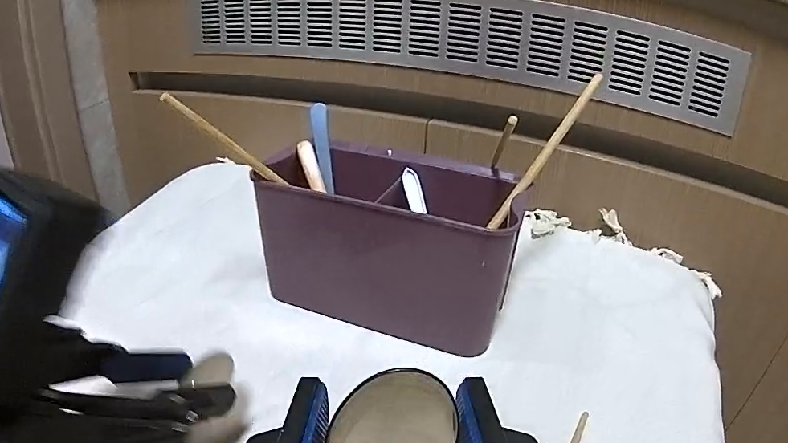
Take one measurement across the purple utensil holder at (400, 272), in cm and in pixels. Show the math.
Actual size ~ 13.3 cm
Edges: (357, 324), (397, 151)
Apparent size = sqrt((397 - 357)**2 + (324 - 151)**2) = 178 px
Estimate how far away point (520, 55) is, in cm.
40.1
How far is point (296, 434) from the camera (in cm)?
9.8
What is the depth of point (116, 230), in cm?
46.5
